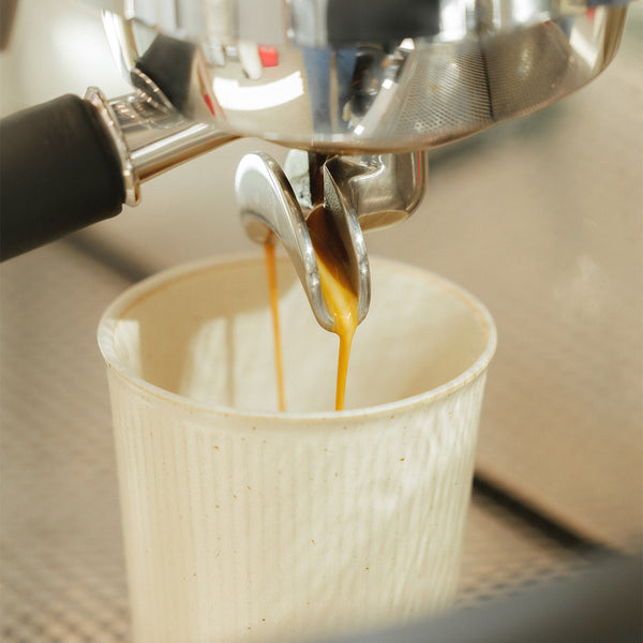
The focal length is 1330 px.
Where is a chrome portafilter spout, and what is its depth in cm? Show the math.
Location: (340, 199)
Endpoints: (239, 214), (419, 199)
Size in the image = √((419 - 239)² + (214 - 199)²) = 181 px
Actual size ≈ 3.4 cm
Distance = focal length × actual size / size in the image = 1330 × 3.4 / 181 = 25.0 cm
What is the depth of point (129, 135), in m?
0.24
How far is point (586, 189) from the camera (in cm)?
32.4
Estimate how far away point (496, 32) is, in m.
0.21
